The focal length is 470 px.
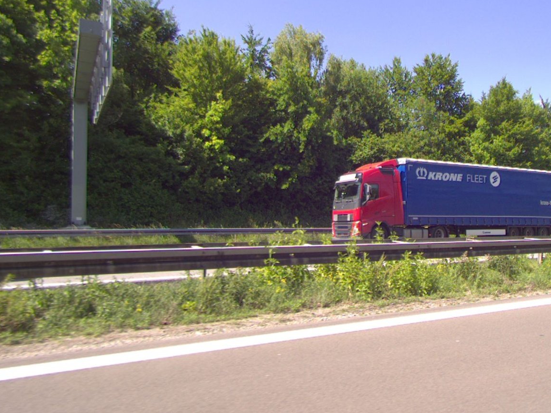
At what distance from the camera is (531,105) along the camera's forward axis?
140 feet

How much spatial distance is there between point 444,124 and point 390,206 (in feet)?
78.7

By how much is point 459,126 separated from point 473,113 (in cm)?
275

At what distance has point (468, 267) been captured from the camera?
891 centimetres

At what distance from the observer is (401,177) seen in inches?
882

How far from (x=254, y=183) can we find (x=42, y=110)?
40.8 ft

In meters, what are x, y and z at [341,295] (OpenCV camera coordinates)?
(1.01, 1.30, 7.11)

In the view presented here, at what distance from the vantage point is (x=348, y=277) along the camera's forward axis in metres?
7.49

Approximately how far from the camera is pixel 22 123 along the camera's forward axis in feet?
86.3

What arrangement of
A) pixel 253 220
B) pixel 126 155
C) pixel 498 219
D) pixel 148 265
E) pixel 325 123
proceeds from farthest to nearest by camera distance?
pixel 325 123, pixel 253 220, pixel 126 155, pixel 498 219, pixel 148 265

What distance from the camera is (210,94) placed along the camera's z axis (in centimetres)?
3205

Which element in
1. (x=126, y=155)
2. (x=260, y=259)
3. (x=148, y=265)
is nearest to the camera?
(x=148, y=265)

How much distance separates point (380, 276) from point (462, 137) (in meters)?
36.3

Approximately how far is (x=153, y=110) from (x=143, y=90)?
12.9ft

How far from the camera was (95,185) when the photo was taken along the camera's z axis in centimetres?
2764

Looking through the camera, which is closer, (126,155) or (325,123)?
(126,155)

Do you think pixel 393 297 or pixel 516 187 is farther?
pixel 516 187

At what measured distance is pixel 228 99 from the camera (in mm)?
30007

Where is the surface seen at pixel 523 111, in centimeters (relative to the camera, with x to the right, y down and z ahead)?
(2250, -826, 4043)

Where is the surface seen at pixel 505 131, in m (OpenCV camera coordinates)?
(20.67, -6.44, 40.22)

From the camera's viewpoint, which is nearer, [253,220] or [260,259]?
[260,259]

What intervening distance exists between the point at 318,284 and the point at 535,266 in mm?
5106

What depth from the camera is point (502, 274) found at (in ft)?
29.1
